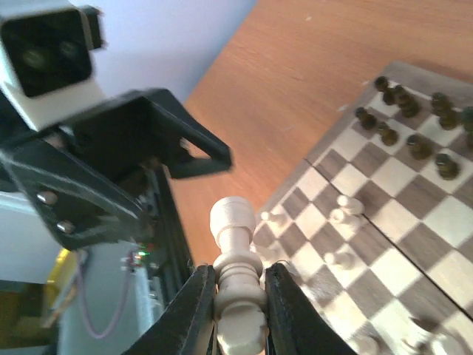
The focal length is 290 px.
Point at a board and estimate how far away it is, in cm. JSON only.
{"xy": [411, 248], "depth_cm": 23.4}
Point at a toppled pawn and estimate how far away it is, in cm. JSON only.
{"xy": [368, 121], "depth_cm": 29.2}
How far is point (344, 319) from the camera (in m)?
0.252
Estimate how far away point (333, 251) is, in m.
0.283
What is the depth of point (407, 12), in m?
0.351
